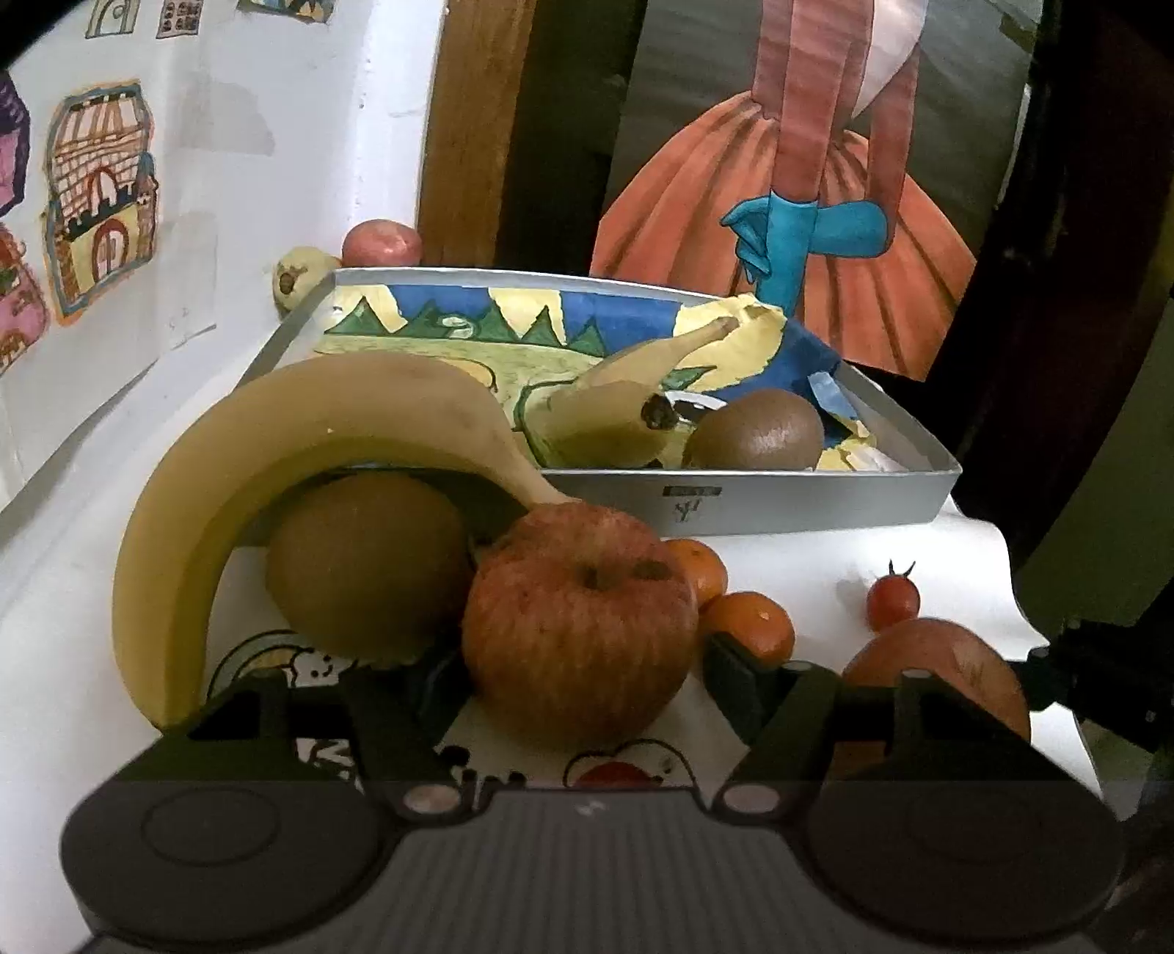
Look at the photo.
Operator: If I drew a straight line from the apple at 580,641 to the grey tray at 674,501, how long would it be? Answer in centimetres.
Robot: 9.8
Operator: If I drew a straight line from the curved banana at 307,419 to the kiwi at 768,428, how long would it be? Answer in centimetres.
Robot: 16.8
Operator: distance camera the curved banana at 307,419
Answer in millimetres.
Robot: 140
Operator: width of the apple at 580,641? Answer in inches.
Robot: 2.3
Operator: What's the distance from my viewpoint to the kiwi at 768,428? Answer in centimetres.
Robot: 20.9
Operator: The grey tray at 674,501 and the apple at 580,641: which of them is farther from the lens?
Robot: grey tray
